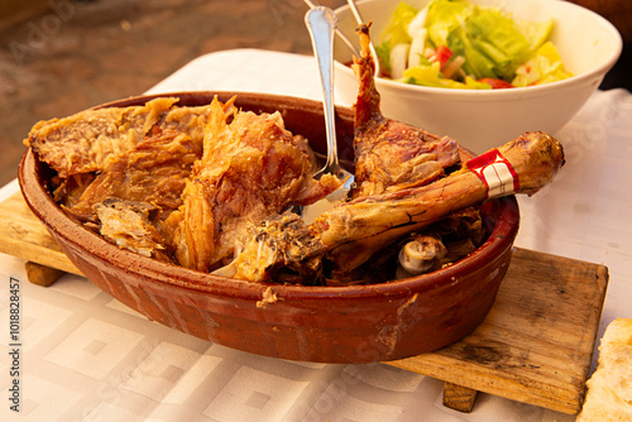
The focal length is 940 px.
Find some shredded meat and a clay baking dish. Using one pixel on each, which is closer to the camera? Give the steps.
Shredded meat: at (108, 133), depth ≈ 65.5 cm
Clay baking dish: at (296, 305), depth ≈ 51.4 cm
Compare the depths: 51.4 < 65.5
Closer: clay baking dish
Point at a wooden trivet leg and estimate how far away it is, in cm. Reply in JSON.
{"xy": [42, 274], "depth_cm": 64.8}
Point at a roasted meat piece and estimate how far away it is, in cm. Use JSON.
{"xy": [401, 211], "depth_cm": 54.1}
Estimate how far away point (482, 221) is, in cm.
58.0
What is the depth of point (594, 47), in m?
0.770
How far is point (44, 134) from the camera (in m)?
0.642
